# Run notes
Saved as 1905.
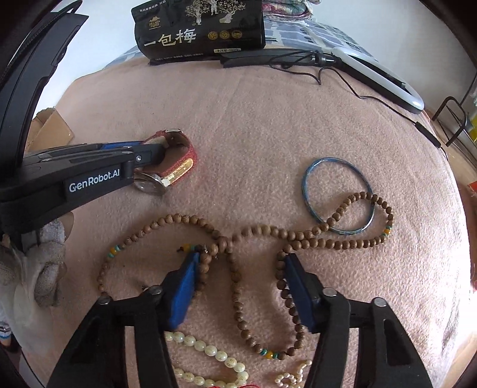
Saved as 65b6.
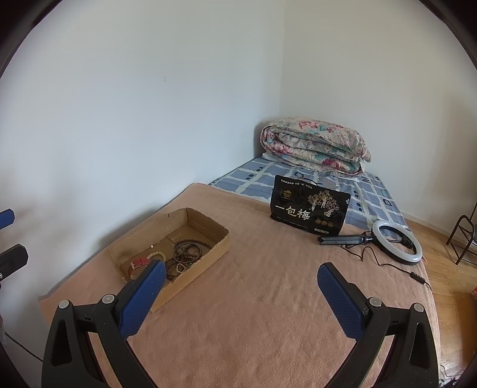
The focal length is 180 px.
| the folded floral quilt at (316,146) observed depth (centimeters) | 105.0 |
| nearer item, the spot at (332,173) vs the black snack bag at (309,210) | black snack bag at (309,210) |
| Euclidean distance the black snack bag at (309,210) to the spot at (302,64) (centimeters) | 141.9 |
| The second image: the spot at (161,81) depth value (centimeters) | 42.8 |
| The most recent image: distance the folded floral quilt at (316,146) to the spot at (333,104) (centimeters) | 58.0 |
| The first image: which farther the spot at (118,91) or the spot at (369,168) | spot at (118,91) |
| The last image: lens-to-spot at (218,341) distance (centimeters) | 25.9 |
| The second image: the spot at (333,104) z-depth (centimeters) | 120.6 |
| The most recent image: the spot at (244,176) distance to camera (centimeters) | 95.1 |
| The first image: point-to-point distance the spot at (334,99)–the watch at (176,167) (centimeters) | 21.8 |
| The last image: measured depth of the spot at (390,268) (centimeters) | 39.4 |
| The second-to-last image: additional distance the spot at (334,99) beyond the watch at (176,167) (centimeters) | 6.0 |
